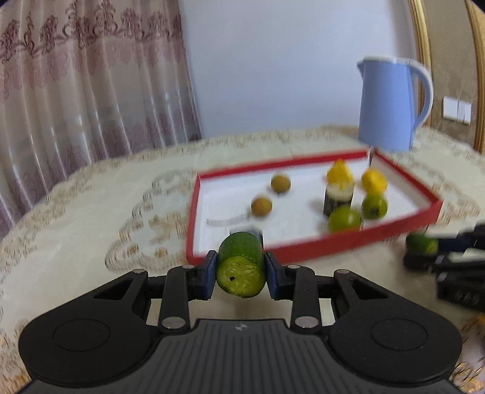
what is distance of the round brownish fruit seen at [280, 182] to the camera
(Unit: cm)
The round brownish fruit seen at [280, 182] sits about 31.2 centimeters away.
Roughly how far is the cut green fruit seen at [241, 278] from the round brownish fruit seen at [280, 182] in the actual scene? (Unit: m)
Roughly 0.208 meters.
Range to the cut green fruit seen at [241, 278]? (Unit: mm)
I'd estimate 124 millimeters.
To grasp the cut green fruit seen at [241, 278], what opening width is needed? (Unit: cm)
It's about 2.9 centimeters across.
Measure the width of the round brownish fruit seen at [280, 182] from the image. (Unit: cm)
About 2.8 centimeters.
